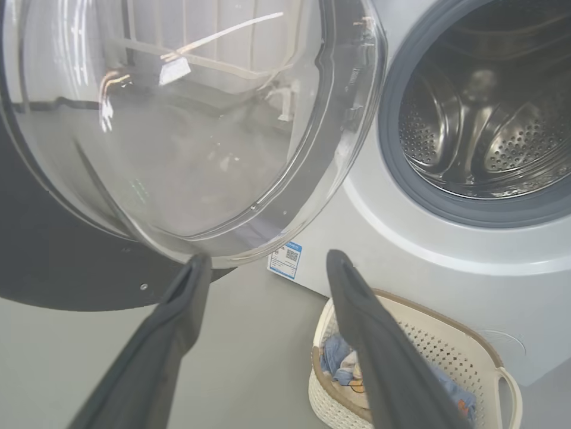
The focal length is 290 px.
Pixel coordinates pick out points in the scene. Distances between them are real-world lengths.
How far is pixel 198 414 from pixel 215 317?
0.173 m

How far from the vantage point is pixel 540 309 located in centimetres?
47.9

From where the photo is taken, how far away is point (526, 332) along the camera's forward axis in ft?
1.675

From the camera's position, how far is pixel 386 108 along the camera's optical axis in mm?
421

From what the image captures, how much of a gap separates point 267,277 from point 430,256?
0.356 meters

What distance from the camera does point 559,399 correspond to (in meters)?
0.586

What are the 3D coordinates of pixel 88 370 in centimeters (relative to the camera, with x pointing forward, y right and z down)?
(48.2, -32.7, 25.9)

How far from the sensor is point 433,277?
1.740 feet

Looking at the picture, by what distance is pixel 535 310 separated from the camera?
48.3 centimetres

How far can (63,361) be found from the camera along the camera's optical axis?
487 mm

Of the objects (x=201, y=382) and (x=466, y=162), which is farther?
(x=466, y=162)

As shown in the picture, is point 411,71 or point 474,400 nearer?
point 411,71

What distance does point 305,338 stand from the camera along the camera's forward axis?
1.982ft

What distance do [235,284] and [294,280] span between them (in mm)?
133

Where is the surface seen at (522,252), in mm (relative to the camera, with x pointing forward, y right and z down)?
(460, 360, 59)

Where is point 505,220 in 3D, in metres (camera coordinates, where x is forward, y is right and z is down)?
(0.447, 0.325, 0.008)

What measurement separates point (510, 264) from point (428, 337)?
0.187 meters

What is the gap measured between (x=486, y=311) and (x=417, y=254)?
15.3cm

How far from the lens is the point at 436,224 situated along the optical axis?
19.51 inches

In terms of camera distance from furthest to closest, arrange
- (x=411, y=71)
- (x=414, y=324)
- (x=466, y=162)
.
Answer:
1. (x=466, y=162)
2. (x=414, y=324)
3. (x=411, y=71)

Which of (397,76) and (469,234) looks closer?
(397,76)

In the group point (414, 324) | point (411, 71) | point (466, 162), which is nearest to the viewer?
point (411, 71)

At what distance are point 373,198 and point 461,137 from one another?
0.329 metres
